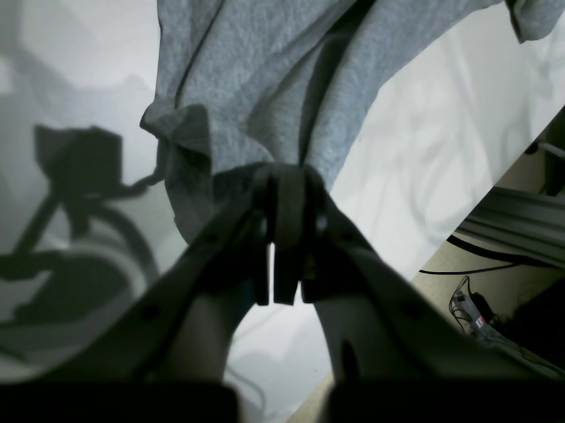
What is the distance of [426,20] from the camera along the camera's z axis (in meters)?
0.282

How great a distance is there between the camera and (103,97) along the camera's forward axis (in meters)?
0.209

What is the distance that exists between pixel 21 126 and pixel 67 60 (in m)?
0.050

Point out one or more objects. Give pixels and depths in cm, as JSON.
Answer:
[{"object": "aluminium rail", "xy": [557, 229], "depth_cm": 38.6}, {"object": "t-shirt", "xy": [275, 70], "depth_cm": 23.8}]

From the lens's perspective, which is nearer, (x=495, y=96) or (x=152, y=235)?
(x=152, y=235)

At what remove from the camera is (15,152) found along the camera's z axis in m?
0.197

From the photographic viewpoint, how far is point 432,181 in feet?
1.188

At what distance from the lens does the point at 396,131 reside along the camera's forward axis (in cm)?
32.1

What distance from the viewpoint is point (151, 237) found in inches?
9.61

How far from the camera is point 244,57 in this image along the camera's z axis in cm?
22.6

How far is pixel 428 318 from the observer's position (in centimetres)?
6.2

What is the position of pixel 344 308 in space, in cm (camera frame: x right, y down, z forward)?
(1.6, 2.5, 8.2)

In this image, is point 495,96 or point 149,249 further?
point 495,96

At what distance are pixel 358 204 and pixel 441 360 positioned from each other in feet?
0.911

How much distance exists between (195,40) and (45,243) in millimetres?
171

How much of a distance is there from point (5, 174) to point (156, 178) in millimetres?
90

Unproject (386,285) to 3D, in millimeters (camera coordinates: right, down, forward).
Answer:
(23, 16, 70)
